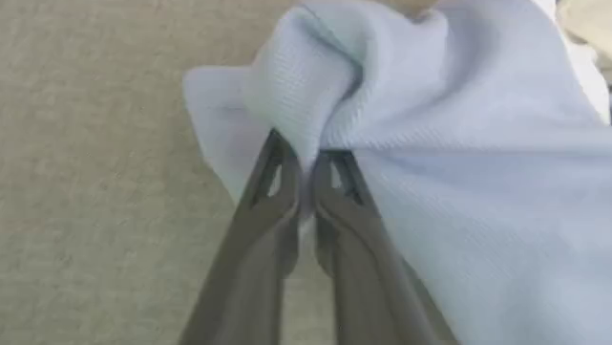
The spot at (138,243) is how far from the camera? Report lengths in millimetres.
164
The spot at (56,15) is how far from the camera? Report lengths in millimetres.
163
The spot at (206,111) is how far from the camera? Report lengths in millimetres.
162
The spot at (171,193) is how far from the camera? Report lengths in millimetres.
168
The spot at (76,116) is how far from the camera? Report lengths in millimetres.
162
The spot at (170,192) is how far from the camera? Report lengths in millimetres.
168
